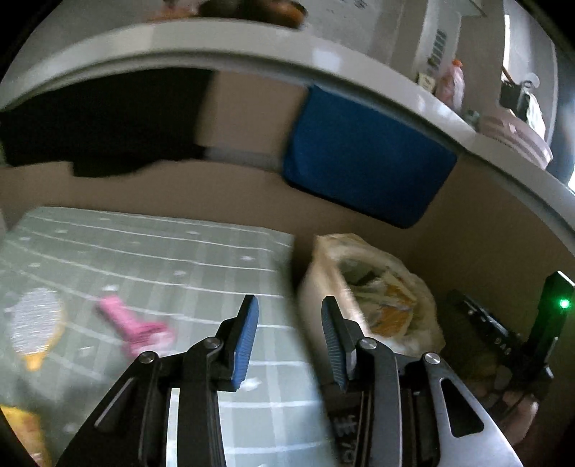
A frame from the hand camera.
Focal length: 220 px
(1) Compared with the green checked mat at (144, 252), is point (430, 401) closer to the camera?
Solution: Yes
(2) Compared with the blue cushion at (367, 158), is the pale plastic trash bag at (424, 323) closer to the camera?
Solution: Yes
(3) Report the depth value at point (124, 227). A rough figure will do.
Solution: About 31 centimeters.
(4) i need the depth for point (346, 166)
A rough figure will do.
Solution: It's roughly 37 centimeters from the lens.
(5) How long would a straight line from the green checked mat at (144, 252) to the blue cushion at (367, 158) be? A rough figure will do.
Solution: 41 centimeters
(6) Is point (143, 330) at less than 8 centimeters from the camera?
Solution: No
